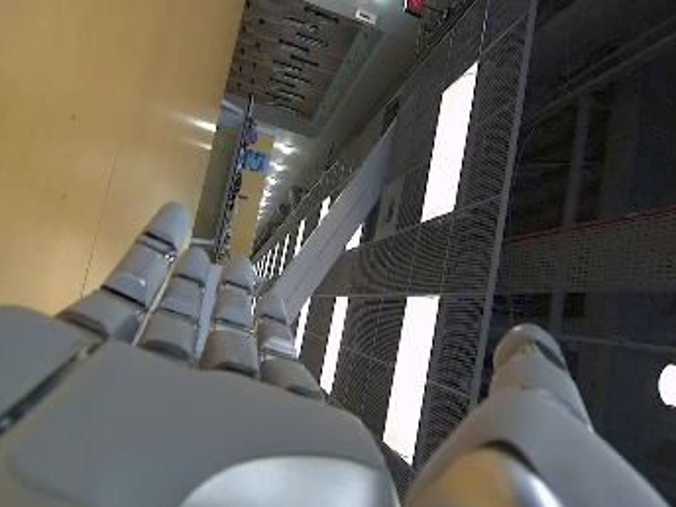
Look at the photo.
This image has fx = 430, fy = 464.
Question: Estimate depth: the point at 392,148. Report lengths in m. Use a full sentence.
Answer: The distance from the camera to the point at 392,148 is 4.39 m.

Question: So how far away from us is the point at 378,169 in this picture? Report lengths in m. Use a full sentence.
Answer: The distance between the lens and the point at 378,169 is 4.36 m.

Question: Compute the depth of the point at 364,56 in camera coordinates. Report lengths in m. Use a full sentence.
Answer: The image puts the point at 364,56 at a depth of 5.18 m.

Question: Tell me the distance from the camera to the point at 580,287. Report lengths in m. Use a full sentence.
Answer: The distance between the lens and the point at 580,287 is 2.40 m.

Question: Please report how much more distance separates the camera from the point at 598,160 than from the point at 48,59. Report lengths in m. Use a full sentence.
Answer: Relative to the point at 48,59, the point at 598,160 is further back by 3.08 m.

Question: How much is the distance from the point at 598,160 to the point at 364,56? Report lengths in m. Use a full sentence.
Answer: The distance from the point at 598,160 to the point at 364,56 is 2.87 m.

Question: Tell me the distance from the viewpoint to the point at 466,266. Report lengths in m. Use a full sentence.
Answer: The point at 466,266 appears at a camera distance of 2.96 m.

